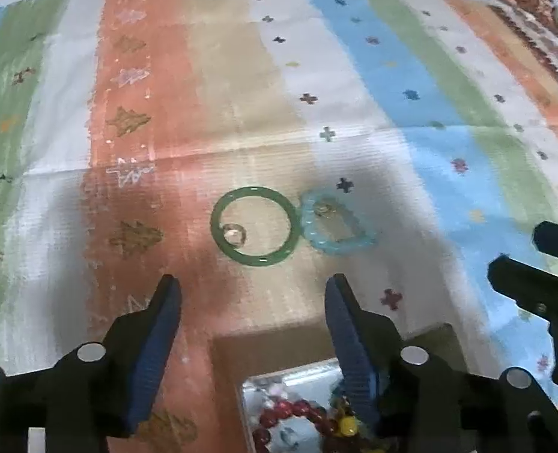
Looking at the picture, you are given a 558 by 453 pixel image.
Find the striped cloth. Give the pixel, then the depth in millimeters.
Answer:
(426, 135), 384 millimeters

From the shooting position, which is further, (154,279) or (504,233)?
(504,233)

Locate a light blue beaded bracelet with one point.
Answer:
(336, 223)

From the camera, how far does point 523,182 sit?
1.265 ft

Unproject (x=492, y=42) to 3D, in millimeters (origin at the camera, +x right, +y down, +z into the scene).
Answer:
(426, -343, 566)

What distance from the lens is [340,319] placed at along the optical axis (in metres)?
0.10

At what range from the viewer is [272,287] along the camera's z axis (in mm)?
278

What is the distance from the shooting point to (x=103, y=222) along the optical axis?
273 mm

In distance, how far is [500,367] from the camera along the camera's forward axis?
10.39 inches

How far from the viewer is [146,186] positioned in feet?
0.97

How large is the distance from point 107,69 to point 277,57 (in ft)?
0.66

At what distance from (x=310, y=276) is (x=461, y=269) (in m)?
0.14

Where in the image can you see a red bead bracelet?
(294, 447)

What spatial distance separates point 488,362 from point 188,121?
355 millimetres

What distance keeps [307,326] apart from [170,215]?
139 mm

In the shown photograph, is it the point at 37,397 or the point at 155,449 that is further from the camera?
the point at 155,449

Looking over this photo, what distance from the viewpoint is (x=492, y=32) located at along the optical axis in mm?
590

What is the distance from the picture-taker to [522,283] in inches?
5.44

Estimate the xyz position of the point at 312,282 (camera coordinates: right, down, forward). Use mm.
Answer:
(26, 44, 286)

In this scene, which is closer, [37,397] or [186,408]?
[37,397]

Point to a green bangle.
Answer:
(253, 226)
